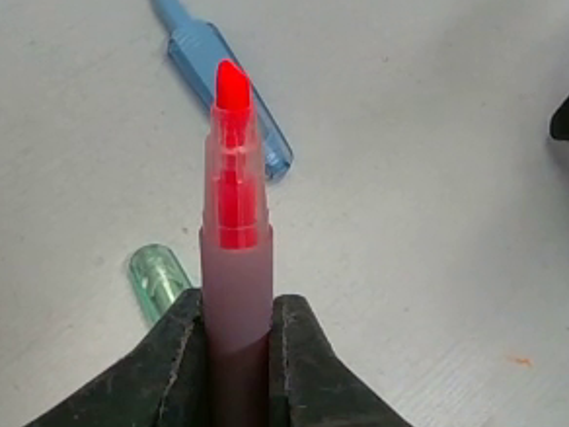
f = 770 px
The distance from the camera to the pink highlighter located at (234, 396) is 12.8cm.
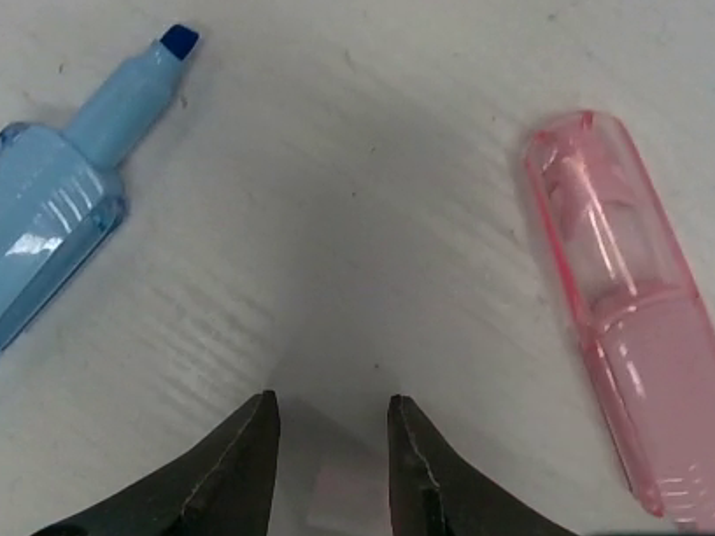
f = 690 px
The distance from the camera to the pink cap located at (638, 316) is 13.6cm.
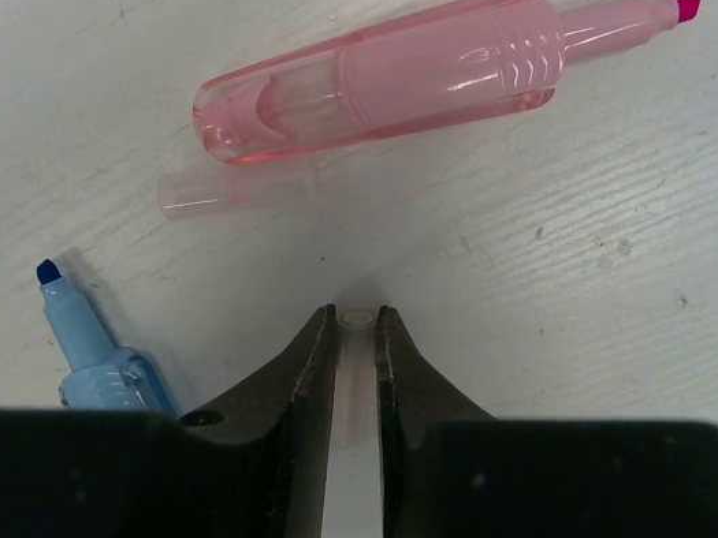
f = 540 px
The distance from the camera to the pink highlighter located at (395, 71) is 11.8cm.
